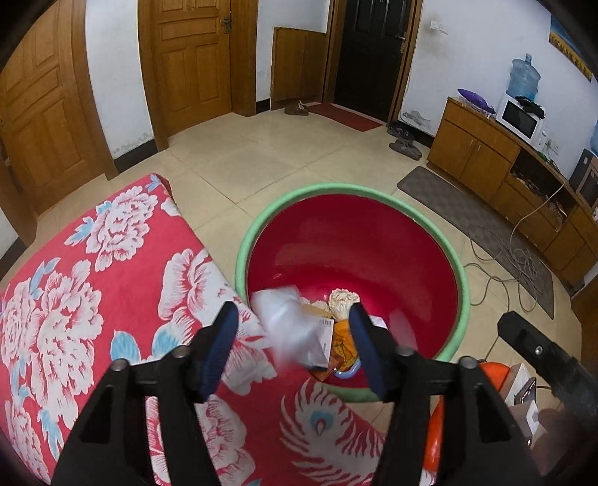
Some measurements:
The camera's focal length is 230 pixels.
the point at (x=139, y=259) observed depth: 18.7 centimetres
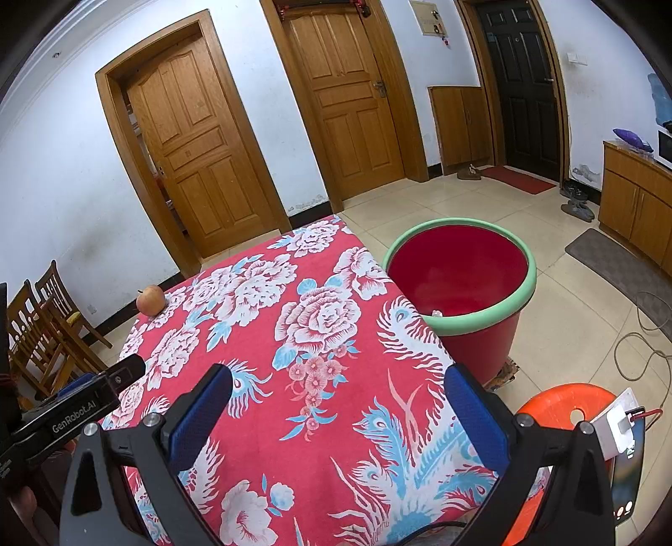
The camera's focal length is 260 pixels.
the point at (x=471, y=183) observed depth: 186.3 centimetres
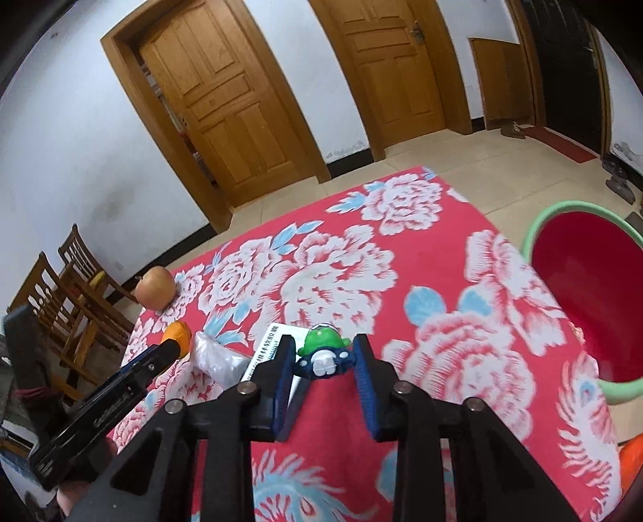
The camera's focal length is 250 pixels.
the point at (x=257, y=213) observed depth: 178.0 centimetres
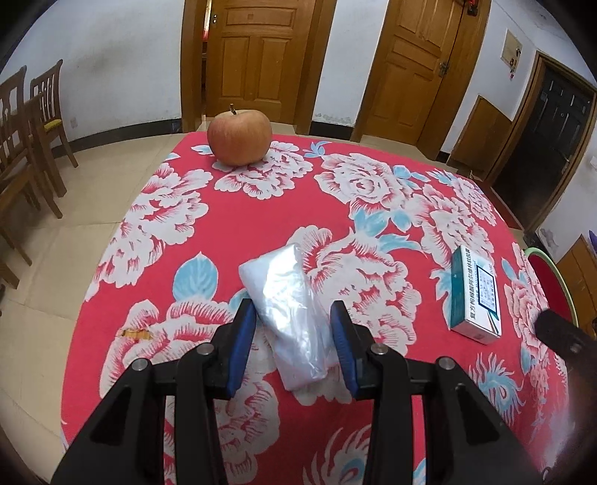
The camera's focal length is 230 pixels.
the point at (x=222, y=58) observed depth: 127.6 centimetres
